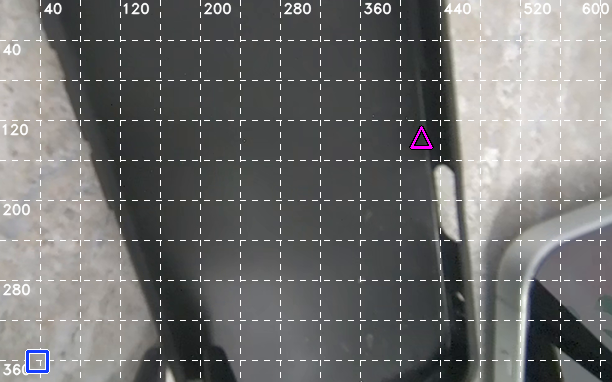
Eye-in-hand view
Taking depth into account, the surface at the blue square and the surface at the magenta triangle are 0.10 m apart.
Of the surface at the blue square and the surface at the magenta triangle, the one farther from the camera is the surface at the magenta triangle.
